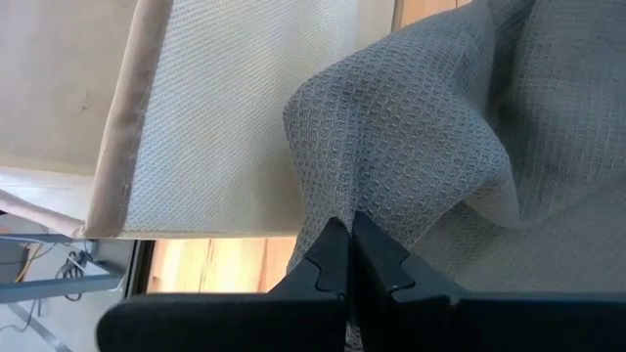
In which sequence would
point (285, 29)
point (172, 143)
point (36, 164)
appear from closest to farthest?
point (172, 143) → point (285, 29) → point (36, 164)

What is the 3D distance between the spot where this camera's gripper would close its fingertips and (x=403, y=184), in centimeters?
3.0

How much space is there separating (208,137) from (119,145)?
31 mm

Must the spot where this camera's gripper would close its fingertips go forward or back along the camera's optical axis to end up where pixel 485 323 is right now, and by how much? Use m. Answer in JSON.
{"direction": "back", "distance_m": 0.074}

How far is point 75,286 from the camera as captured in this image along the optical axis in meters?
1.781

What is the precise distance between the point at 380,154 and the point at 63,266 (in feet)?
9.130

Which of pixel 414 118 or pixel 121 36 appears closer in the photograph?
pixel 414 118

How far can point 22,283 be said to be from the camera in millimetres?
1601

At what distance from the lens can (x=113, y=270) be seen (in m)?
2.073

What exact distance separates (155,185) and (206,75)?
4.3 centimetres

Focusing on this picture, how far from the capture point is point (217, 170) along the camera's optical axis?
12.2 cm

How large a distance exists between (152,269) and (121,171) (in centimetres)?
35.6

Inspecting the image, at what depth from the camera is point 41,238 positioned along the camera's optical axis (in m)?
2.280

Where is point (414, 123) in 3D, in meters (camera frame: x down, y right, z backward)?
(-0.021, 0.037, -0.120)

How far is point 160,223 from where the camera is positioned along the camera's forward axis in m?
0.105

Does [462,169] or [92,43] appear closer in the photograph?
[462,169]

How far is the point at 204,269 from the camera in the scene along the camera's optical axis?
35.0 cm

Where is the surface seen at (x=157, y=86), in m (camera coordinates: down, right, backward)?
(-0.030, -0.050, -0.100)

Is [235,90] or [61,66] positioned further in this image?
[61,66]

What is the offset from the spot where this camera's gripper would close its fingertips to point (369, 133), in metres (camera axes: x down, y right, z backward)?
(-0.036, 0.010, -0.011)

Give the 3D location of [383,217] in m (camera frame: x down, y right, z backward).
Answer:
(0.014, 0.025, -0.118)

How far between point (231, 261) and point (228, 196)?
0.226 metres

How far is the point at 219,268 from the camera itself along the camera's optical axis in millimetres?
339

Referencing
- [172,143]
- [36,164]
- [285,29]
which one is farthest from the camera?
[36,164]

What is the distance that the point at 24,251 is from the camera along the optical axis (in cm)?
235.2

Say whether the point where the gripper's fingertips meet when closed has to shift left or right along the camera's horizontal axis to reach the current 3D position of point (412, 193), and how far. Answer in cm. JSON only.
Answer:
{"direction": "right", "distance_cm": 2.6}

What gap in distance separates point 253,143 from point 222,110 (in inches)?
0.79
